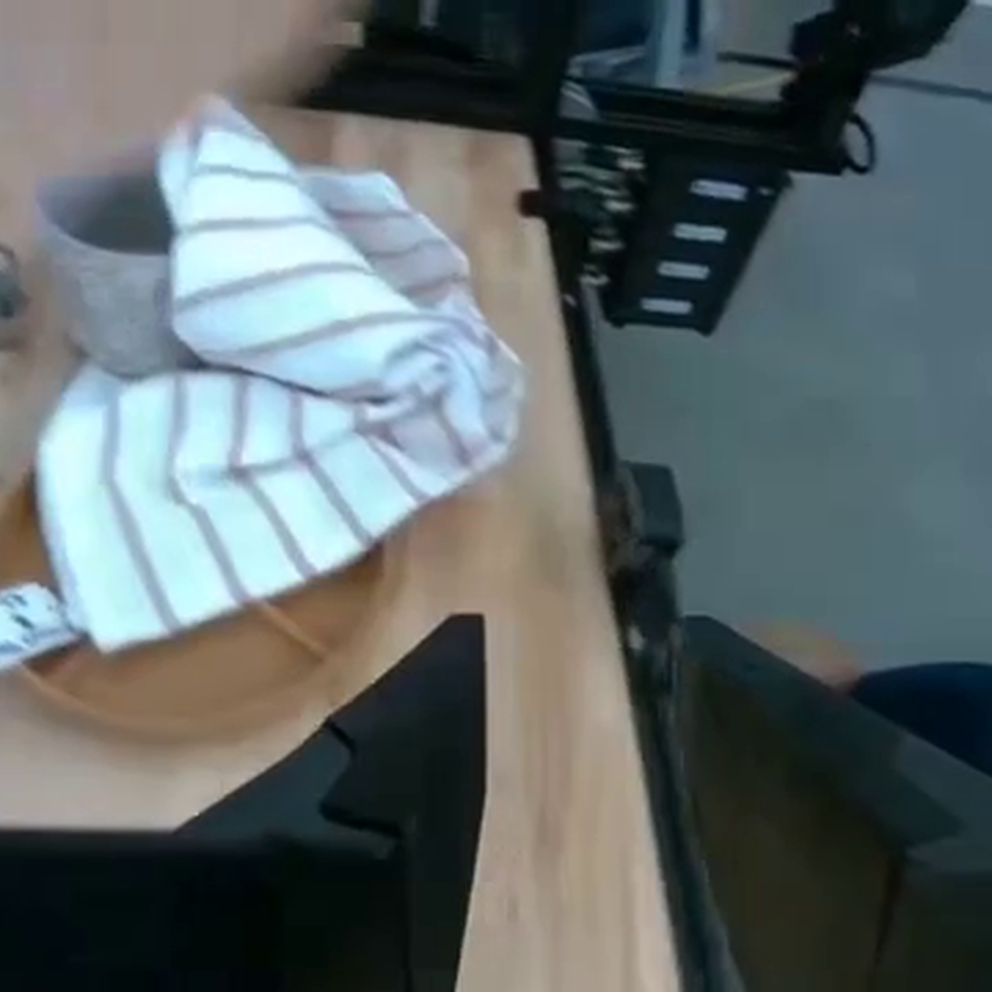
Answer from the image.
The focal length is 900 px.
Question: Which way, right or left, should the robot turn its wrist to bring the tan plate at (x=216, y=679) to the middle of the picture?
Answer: left

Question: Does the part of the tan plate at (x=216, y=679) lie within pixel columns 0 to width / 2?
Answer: yes

